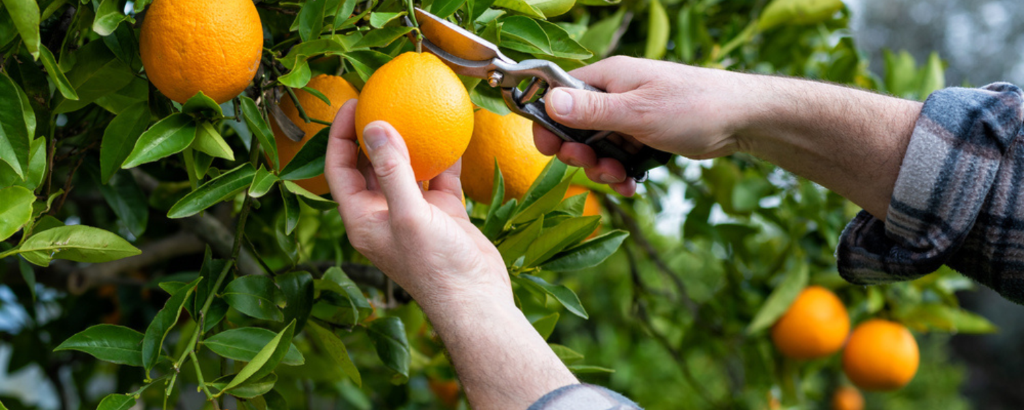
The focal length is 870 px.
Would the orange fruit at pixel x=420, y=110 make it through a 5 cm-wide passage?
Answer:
No
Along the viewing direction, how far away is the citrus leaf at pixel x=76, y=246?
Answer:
The citrus leaf at pixel x=76, y=246 sits 54.6 cm from the camera.
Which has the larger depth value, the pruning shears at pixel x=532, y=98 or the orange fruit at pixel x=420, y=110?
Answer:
In terms of distance to the camera, between the pruning shears at pixel x=532, y=98 and the orange fruit at pixel x=420, y=110 the larger belongs to the pruning shears.
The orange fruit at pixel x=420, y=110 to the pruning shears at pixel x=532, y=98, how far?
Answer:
The distance separating the orange fruit at pixel x=420, y=110 and the pruning shears at pixel x=532, y=98 is roughly 13.6 cm.
